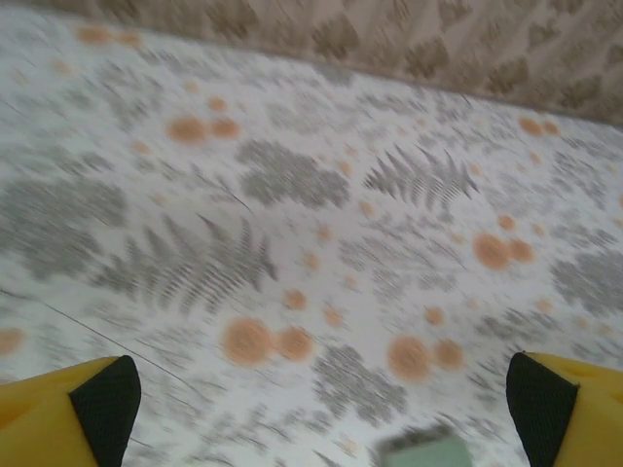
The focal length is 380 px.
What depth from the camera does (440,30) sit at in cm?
52.0

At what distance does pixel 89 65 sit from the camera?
0.426 meters

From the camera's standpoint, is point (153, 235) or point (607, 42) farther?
point (607, 42)

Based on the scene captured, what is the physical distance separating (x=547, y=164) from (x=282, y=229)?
410 millimetres

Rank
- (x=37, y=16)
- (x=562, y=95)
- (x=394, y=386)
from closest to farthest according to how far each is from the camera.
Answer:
(x=394, y=386)
(x=37, y=16)
(x=562, y=95)

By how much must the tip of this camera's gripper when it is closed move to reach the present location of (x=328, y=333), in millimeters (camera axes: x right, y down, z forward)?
(10, 54, 245)

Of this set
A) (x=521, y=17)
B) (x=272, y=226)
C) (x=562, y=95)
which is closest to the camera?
(x=272, y=226)

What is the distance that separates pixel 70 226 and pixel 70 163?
0.229ft

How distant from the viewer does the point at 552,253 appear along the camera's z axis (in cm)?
45.4

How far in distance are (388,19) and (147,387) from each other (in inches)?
20.16

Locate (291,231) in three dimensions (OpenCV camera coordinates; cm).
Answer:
(-2.3, -0.3, 38.2)

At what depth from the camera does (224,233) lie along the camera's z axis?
362 mm

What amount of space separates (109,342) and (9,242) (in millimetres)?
123

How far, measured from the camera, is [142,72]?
0.439m

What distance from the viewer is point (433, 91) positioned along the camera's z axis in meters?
0.559

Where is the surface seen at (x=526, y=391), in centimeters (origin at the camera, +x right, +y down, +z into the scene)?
(4.8, 3.5, 8.5)

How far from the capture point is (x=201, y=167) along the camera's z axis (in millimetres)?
393

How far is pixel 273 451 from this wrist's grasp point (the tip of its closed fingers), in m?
0.231

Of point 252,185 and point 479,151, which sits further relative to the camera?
point 479,151

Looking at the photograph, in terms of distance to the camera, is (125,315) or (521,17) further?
(521,17)

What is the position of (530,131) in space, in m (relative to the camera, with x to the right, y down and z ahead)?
(0.326, -0.155, 0.569)

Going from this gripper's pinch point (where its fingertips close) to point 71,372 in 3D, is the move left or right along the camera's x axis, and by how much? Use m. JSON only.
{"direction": "left", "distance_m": 0.055}

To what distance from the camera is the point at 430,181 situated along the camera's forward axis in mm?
464

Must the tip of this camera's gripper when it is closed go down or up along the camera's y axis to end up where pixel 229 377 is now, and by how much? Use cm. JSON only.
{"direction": "down", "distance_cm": 8.0}

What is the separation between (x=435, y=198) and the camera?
1.483 feet

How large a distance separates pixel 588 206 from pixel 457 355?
1.069 ft

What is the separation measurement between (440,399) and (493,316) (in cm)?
11.0
